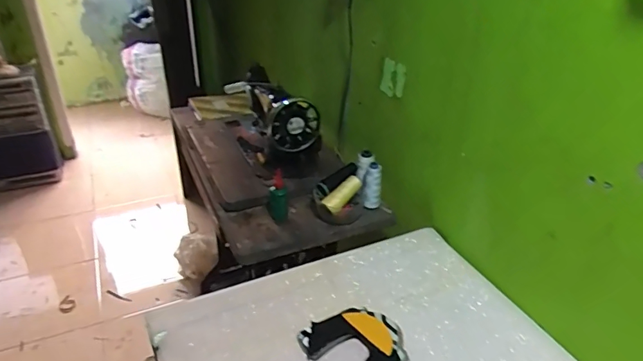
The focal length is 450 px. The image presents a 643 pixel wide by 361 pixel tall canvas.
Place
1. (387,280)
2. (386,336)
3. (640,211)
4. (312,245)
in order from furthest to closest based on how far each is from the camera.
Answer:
1. (312,245)
2. (387,280)
3. (386,336)
4. (640,211)

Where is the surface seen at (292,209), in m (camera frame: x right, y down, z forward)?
(-0.071, 0.070, 1.106)

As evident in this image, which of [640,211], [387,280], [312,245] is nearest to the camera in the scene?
[640,211]

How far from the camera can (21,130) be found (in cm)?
208.4

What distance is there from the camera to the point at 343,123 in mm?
1391

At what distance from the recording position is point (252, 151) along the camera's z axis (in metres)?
1.309

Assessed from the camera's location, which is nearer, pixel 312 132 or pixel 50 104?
pixel 312 132

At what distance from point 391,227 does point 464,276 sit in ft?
0.715

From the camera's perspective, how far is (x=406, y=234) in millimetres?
1004

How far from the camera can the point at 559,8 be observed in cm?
64.1

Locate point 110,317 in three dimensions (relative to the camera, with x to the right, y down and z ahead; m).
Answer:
(-0.797, 0.518, 1.708)

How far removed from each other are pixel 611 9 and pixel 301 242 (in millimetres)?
697

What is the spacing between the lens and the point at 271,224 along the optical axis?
1.061m

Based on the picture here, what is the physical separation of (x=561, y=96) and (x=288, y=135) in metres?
0.608

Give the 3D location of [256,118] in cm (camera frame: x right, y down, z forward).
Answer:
(-21.0, -20.0, 145.9)

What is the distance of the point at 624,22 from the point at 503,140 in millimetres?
299

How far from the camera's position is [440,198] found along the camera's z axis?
3.339 feet

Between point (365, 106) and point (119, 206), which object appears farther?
point (119, 206)

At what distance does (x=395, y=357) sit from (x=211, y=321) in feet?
1.041

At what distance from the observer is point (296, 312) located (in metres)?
0.804

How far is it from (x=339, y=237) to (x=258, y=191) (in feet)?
0.839

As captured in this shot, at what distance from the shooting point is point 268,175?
118.3 centimetres
